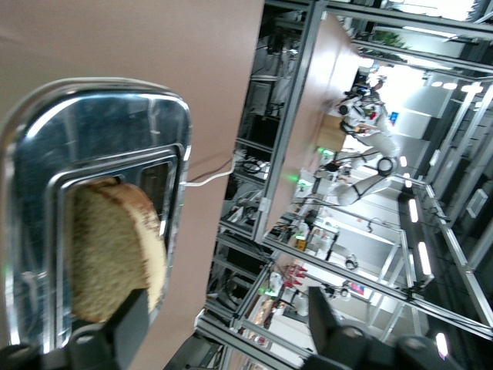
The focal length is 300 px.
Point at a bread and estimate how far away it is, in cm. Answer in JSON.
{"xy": [112, 247], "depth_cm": 17.3}
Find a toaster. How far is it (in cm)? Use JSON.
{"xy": [100, 130], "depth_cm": 16.0}
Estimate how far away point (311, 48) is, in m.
1.251
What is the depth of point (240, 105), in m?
0.759
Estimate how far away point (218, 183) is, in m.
0.799
